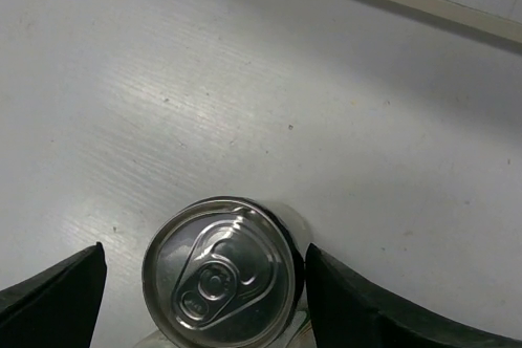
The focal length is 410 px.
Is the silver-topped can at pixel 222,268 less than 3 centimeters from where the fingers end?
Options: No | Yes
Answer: Yes
